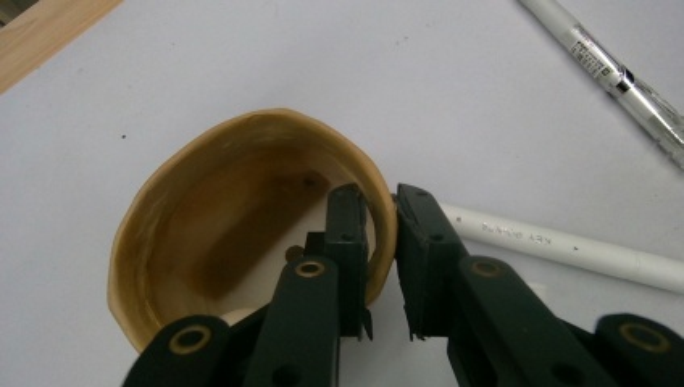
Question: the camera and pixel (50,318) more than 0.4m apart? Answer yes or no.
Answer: no

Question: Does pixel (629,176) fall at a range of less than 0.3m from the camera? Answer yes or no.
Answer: yes

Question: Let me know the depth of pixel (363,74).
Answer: roughly 0.197m

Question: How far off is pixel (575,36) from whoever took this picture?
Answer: roughly 0.177m

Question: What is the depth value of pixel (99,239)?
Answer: roughly 0.188m

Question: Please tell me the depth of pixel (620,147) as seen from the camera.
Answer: roughly 0.165m

